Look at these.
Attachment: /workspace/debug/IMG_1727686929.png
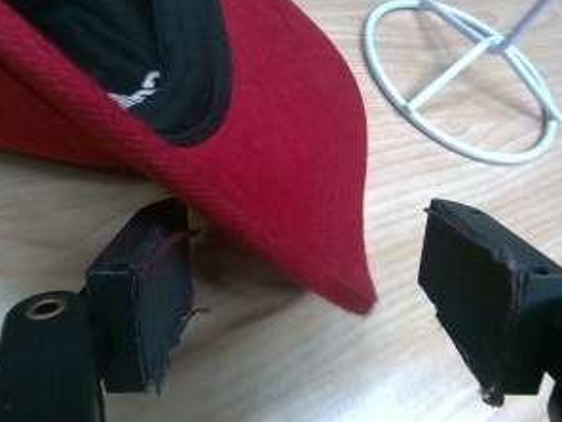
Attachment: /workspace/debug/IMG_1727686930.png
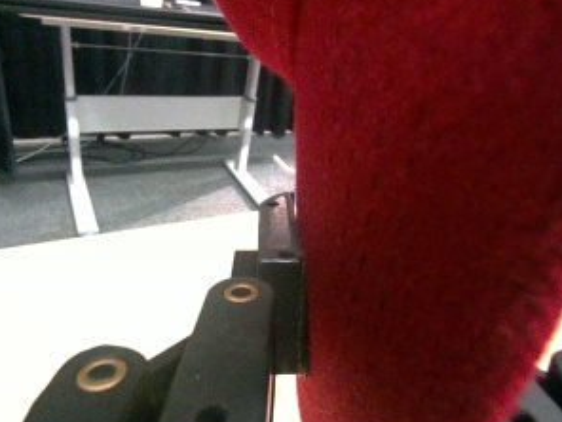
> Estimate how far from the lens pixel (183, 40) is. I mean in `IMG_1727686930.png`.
185.5 centimeters, roughly.
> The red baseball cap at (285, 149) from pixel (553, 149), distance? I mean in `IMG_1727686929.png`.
I get 19.1 centimeters.
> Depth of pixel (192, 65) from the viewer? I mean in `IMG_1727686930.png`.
About 194.7 centimeters from the camera.
